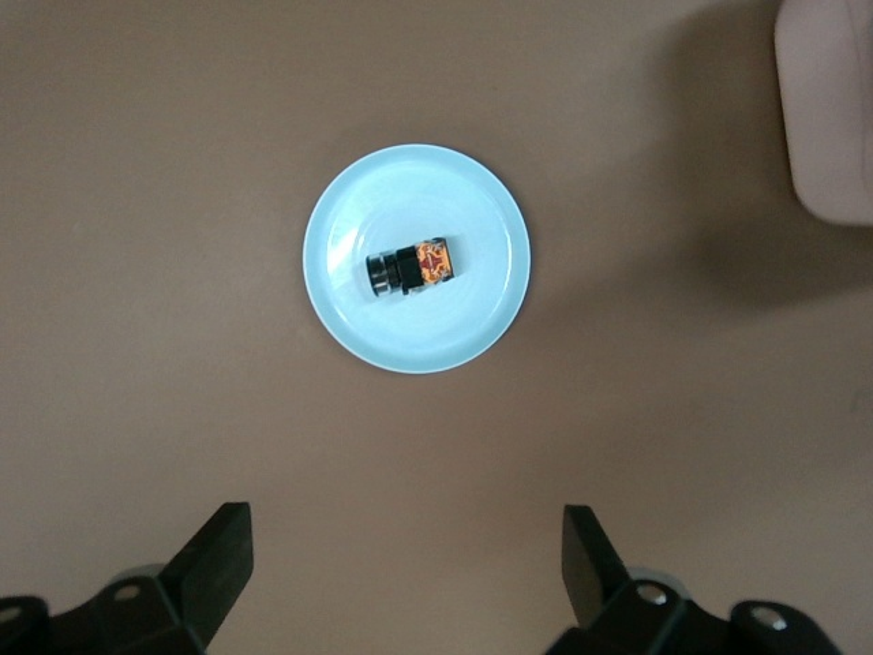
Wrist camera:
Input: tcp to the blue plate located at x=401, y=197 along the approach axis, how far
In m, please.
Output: ~0.285 m
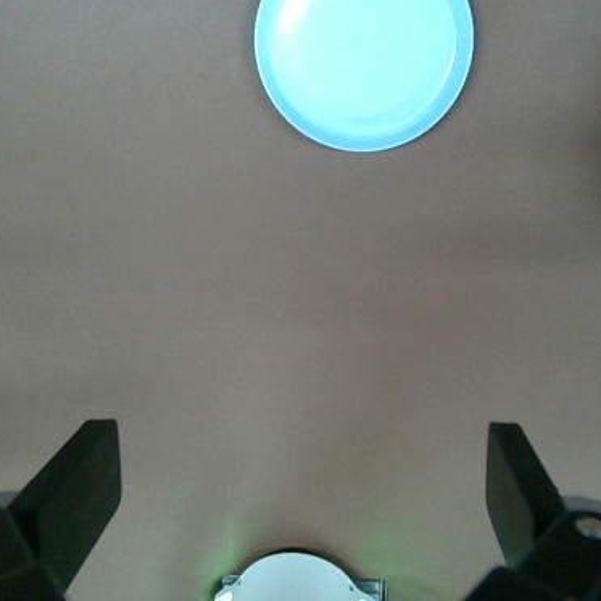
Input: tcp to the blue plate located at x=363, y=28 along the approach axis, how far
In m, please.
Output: ~0.393 m
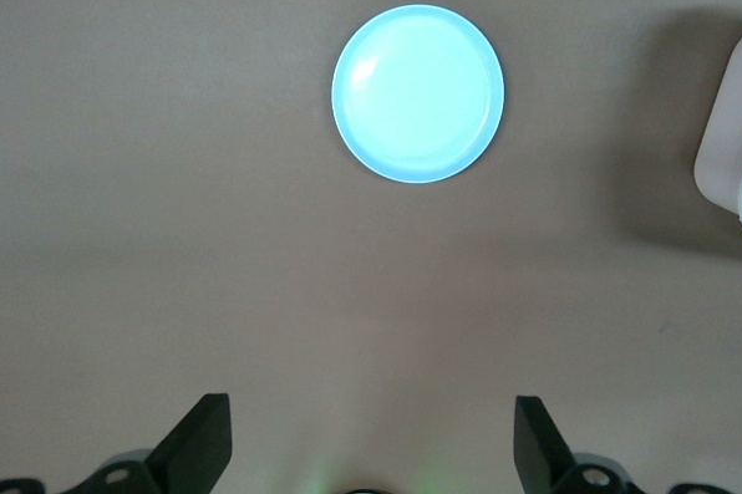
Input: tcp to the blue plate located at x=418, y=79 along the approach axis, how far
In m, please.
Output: ~0.383 m
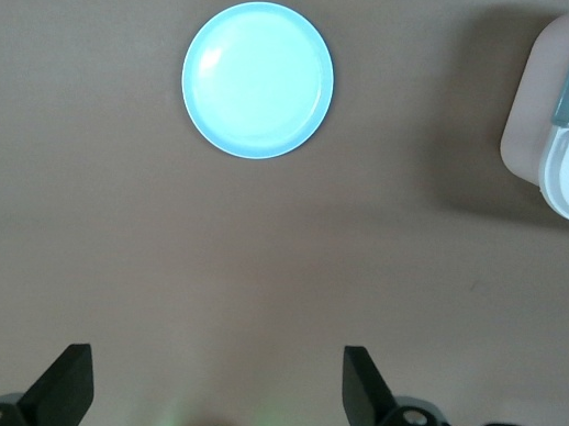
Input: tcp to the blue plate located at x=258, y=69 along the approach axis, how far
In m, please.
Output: ~0.385 m
